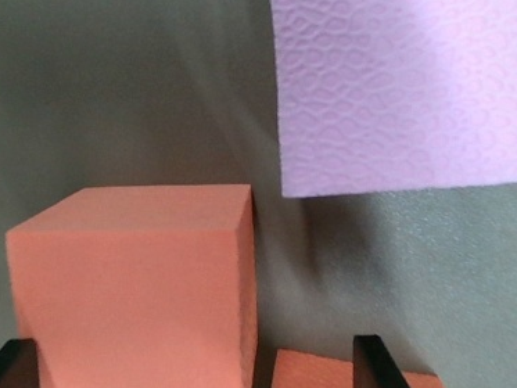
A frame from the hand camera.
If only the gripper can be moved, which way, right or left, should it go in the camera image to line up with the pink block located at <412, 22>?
Right
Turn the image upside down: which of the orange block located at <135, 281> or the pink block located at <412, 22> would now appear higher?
The orange block
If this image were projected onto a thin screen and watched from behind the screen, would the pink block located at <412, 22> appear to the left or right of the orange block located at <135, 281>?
Left
